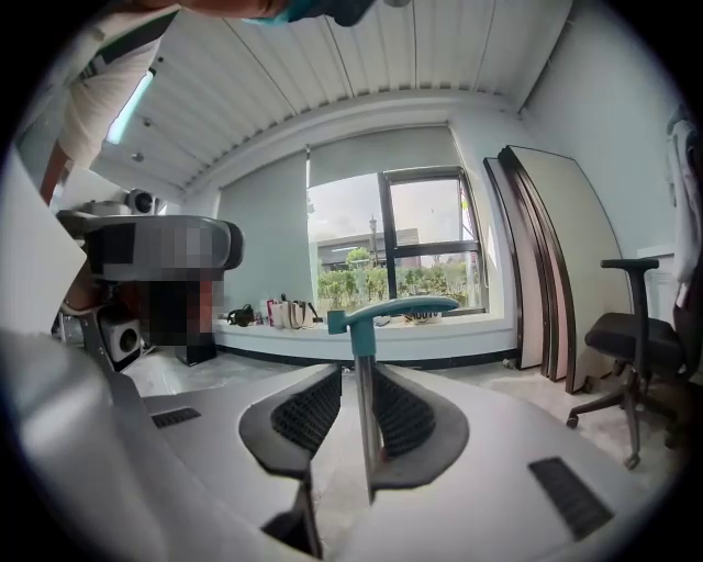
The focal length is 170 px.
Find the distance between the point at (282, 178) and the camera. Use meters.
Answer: 1.96 m
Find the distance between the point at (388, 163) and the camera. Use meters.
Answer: 1.66 m
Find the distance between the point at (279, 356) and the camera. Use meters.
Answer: 1.64 m
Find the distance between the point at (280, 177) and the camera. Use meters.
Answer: 1.97 m
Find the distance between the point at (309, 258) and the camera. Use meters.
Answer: 1.83 m
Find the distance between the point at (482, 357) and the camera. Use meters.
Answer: 1.16 m
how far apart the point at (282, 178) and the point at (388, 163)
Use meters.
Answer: 1.39 m
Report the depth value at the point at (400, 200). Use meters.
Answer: 1.70 m
